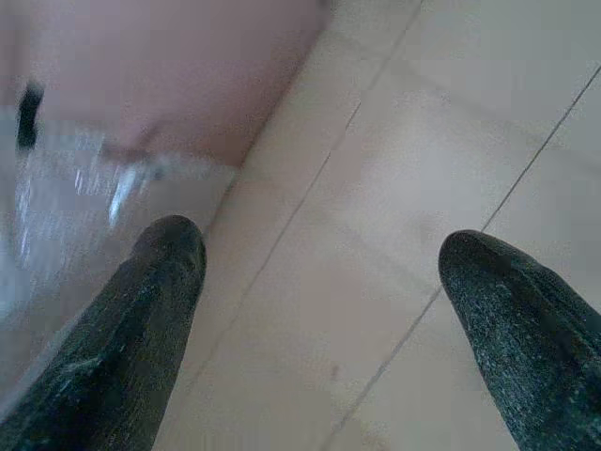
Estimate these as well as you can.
Operator: How far does the camera sit from the surface at <539, 93>?
Robot: 23.2 inches
Operator: How much further away from here is the surface at <352, 225> than the surface at <154, 380>?
Robot: 24.0 inches
Operator: Looking at this photo, what's the depth of the surface at <426, 380>?
Robot: 25.1 inches
Operator: Depth reading at the surface at <362, 339>?
Robot: 26.4 inches
